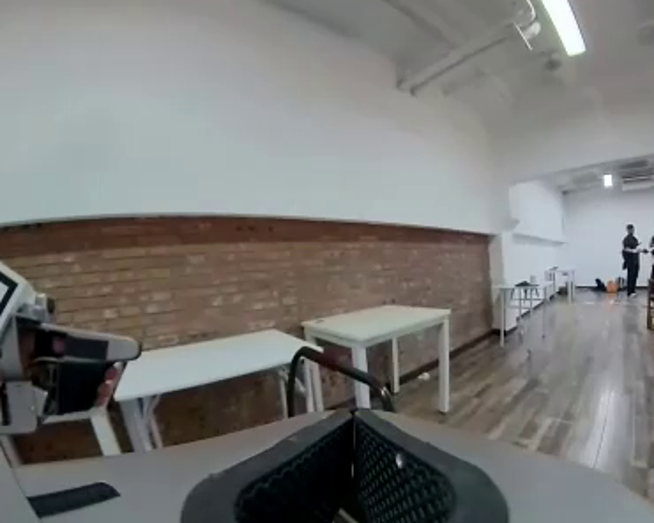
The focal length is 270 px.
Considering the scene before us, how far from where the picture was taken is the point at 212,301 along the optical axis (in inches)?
55.99

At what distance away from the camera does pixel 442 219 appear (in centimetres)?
240.2

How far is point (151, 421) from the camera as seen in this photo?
1.062m

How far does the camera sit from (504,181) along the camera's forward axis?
304.0 centimetres

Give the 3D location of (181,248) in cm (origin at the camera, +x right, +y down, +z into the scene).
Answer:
(-78.0, -7.8, 135.4)

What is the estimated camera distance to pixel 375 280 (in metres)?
2.067

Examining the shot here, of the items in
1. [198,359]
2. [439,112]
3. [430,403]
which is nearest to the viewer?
[198,359]

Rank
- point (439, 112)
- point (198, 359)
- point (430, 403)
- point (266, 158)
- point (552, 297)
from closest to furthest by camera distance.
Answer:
point (198, 359) < point (266, 158) < point (430, 403) < point (439, 112) < point (552, 297)

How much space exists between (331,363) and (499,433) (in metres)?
1.386

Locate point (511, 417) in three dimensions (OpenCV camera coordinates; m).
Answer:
(1.217, 1.034, 1.358)

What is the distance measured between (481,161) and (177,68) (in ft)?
10.789

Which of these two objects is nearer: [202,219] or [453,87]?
[202,219]

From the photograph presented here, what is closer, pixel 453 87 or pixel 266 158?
pixel 266 158

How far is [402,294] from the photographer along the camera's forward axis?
2214 millimetres

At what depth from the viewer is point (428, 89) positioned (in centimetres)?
248.6

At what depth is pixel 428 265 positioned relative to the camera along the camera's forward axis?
96.39 inches

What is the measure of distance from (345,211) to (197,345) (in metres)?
1.219

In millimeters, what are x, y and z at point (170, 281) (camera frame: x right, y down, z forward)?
(-823, 97, 1312)

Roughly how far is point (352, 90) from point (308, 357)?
1.978 metres

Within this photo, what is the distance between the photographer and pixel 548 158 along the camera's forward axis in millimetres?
2503

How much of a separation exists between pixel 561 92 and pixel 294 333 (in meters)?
3.949

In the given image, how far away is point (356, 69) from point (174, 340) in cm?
231.9

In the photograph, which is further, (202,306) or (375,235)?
(375,235)
